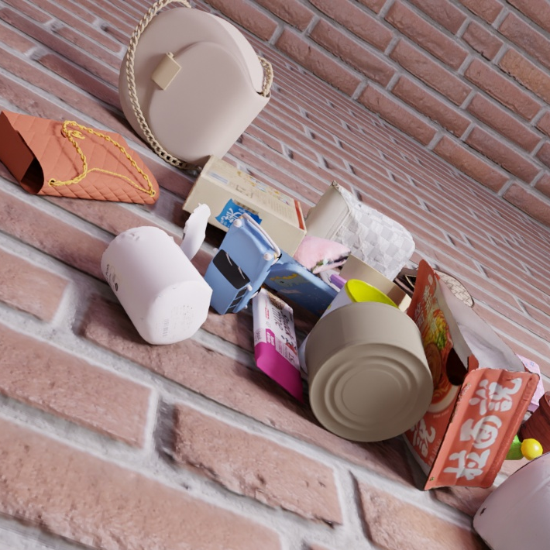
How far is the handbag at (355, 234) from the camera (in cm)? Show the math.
Edge pixels: (315, 205), (405, 264)
Physical size ≈ 17.4 cm
Apparent size = √((405 - 315)² + (264 - 205)²) = 108 px
Focal length ≈ 710 px
Depth = focal length × physical size / apparent size = 710 × 17.4 / 108 = 114.4 cm
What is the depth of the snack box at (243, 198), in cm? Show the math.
Edge pixels: (195, 180), (304, 237)
Physical size ≈ 16.9 cm
Apparent size = √((304 - 195)² + (237 - 180)²) = 123 px
Depth = focal length × physical size / apparent size = 710 × 16.9 / 123 = 97.6 cm
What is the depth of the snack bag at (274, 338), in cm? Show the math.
Edge pixels: (263, 288), (302, 401)
Physical size ≈ 13.4 cm
Apparent size = √((302 - 263)² + (401 - 288)²) = 120 px
Depth = focal length × physical size / apparent size = 710 × 13.4 / 120 = 79.3 cm
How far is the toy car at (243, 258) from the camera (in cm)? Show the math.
Edge pixels: (262, 228), (212, 308)
Physical size ≈ 9.9 cm
Apparent size = √((262 - 212)² + (308 - 228)²) = 94 px
Depth = focal length × physical size / apparent size = 710 × 9.9 / 94 = 74.8 cm
